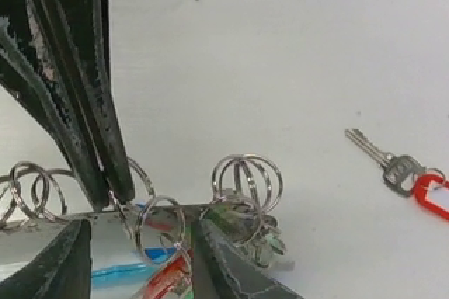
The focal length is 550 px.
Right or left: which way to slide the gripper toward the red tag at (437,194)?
Right.
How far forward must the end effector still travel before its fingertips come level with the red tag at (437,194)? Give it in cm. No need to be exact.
Around 10 centimetres.
